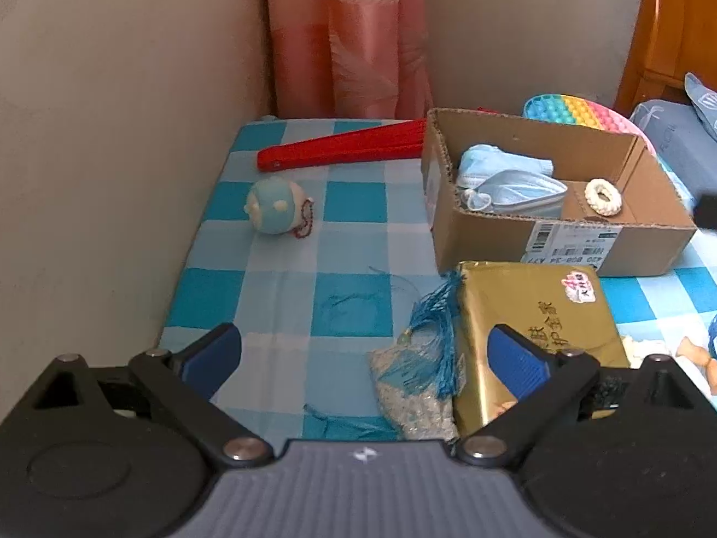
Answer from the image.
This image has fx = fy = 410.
Query: Making a collage where they overlap and the real depth order is kept, which of the plush ball or the gold tissue pack goes in front?
Result: the gold tissue pack
Query: If you pan a magnifier downward starting at the photo's top edge, which of the plush ball or the gold tissue pack does it pass over first?
Result: the plush ball
Query: Is this statement true or false: the gold tissue pack is not to the left of the plush ball?
Result: true
Query: Would the gold tissue pack need a longer hook than the plush ball to pull it in to the camera?
Result: no
Query: If this photo were flipped vertically, which side would the gold tissue pack be on, left or right?
Result: right
Query: If this image loads line by line from the top down, which of the gold tissue pack or the plush ball appears on screen first?
Result: the plush ball
